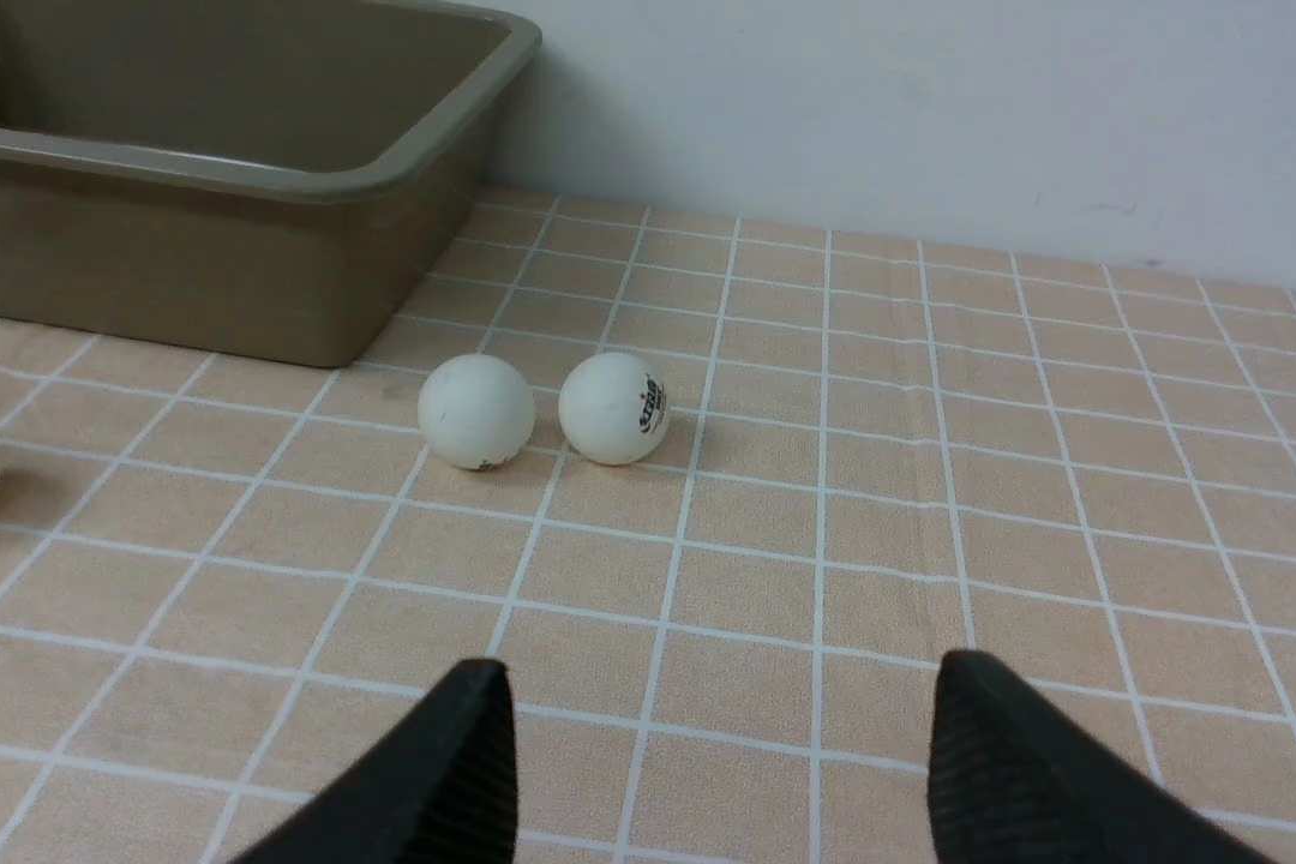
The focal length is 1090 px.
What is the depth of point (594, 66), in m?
0.55
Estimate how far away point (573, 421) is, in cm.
37.8
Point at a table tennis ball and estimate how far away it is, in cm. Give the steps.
Position in the image: (478, 397)
Edge pixels: (418, 412), (535, 412)
Size in pixels = 535 - 418 = 117 px
Real size ~ 4.0 cm
Depth = focal length * real size / size in pixels = 1090 * 4.0 / 117 = 37.3 cm
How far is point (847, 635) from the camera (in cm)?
33.5
